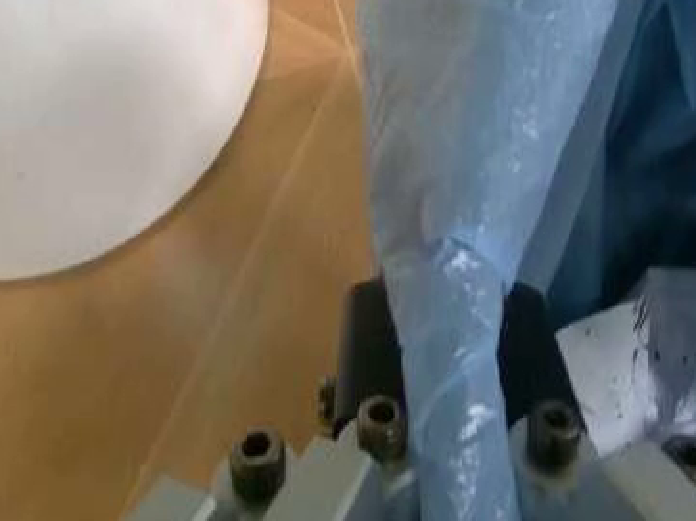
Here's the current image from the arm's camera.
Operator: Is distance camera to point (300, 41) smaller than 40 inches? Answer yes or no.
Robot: Yes.
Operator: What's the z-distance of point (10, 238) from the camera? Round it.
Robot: 14 inches.
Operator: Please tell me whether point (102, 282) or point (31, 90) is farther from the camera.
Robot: Point (102, 282).
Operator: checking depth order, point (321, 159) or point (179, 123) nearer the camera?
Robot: Point (179, 123).
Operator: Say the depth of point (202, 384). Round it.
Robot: 16 inches.
